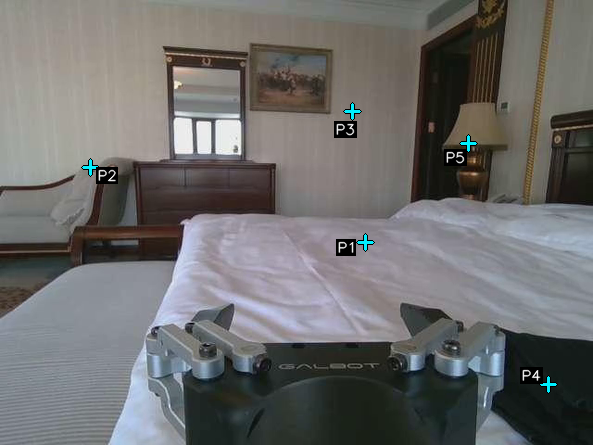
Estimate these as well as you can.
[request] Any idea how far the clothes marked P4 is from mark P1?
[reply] about 0.77 meters
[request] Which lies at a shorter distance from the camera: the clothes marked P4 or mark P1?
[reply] the clothes marked P4
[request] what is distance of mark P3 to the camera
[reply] about 3.71 meters
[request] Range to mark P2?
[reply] about 3.29 meters
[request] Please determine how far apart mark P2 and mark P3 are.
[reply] about 2.55 meters
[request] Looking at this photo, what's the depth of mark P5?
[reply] about 2.52 meters
